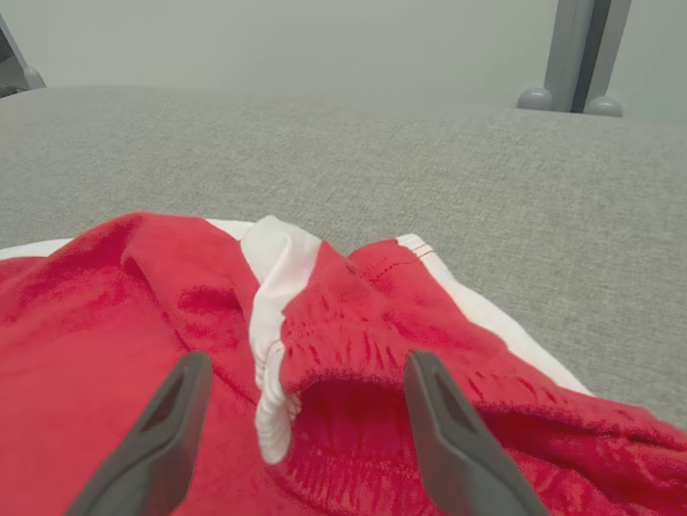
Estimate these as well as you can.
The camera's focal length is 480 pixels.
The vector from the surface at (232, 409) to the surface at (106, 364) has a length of 6 cm.
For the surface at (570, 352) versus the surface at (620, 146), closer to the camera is the surface at (570, 352).
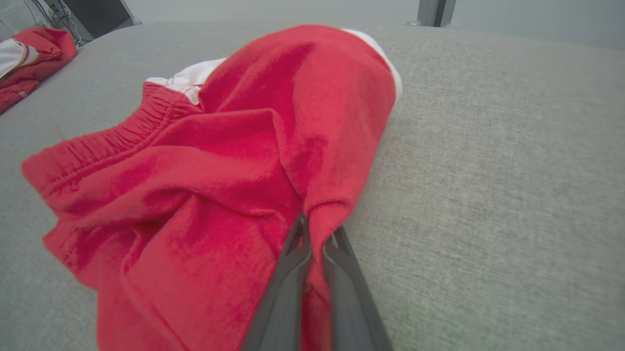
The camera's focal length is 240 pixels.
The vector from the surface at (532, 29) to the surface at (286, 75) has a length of 56 cm.
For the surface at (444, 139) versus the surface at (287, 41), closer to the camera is the surface at (287, 41).
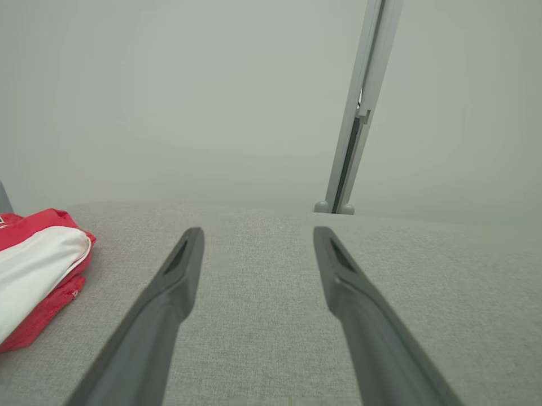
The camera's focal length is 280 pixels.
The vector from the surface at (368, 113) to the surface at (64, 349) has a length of 73 cm.
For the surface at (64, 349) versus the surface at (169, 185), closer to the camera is the surface at (64, 349).
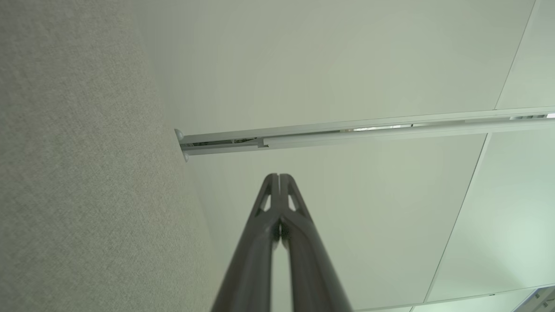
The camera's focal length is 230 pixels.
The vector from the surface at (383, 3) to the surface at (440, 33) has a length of 19 cm.
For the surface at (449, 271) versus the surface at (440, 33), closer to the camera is the surface at (440, 33).
